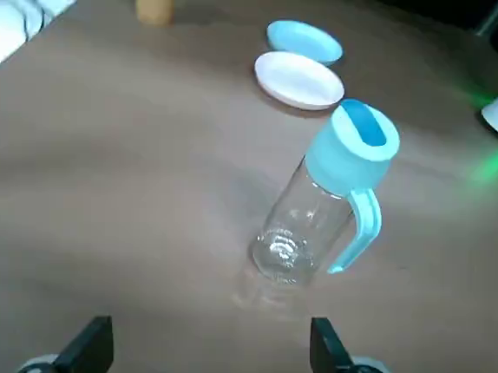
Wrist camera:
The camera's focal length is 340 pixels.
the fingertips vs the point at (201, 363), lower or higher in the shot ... Higher.
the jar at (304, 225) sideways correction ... Right: 3.0 inches.
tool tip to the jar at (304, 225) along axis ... 6.8 inches.
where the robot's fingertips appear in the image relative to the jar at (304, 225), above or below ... Below.
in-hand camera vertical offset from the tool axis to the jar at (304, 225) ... Up: 0.7 inches.
